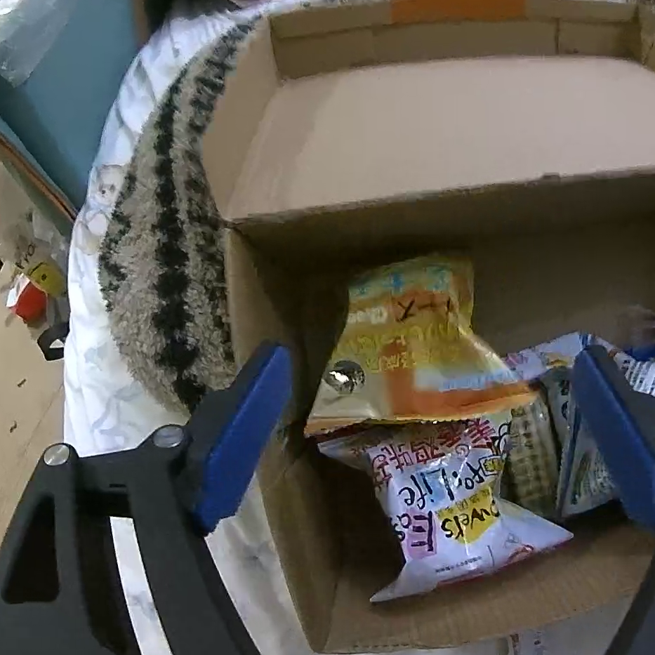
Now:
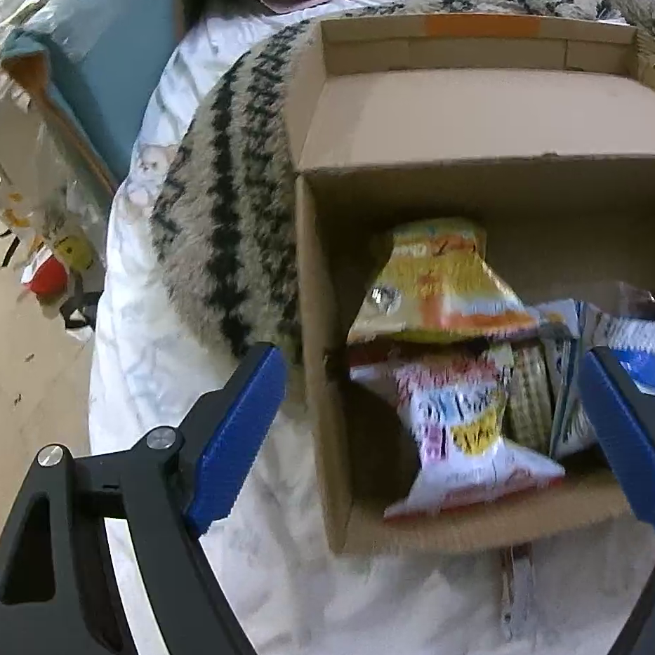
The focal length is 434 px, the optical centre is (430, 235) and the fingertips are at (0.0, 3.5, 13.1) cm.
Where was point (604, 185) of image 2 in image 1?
[615, 201]
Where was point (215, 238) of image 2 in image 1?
[161, 285]
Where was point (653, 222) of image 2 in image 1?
out of view
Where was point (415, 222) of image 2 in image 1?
[380, 269]
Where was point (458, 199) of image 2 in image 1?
[434, 230]
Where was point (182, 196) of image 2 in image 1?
[127, 233]
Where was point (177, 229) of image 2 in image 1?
[122, 274]
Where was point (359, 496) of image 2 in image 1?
[345, 574]
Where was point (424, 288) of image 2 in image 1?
[390, 360]
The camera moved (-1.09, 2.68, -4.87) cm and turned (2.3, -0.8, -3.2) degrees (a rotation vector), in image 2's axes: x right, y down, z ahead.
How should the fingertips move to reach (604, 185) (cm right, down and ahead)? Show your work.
In image 1: (615, 201)
Lens distortion: small
Without the rotation = (615, 201) rotated by (-2.3, 0.8, 3.2) degrees = (623, 229)
Parallax in y = 229 - 185 = 44 px
Pixels from centre = 229 - 235 = -6 px
Depth = (focal length * move down - pixels from centre * move ahead) / parallax = (434 * 2.68 - (-6) * (-4.87)) / 44 = (1163.12 - 29.22) / 44 = 1133.9 / 44 = 25.8 cm
Right of the camera: about 11.0 cm
Down from the camera: about -3.1 cm
Offset = (right, down, depth) - fingertips = (11.0, -3.1, 25.8) - (0.0, 3.5, 13.1) = (11.0, -6.6, 12.7) cm
Between the fingers? no
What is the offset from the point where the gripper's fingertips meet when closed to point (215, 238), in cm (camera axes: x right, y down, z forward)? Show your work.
In image 1: (161, 285)
Lens distortion: too large to triangulate
Depth: about 26.4 cm
Right of the camera: about -14.3 cm
Down from the camera: about 0.2 cm
Offset = (right, down, depth) - fingertips = (-14.3, 0.2, 26.4) - (0.0, 3.5, 13.1) = (-14.3, -3.3, 13.3) cm
Between the fingers? no
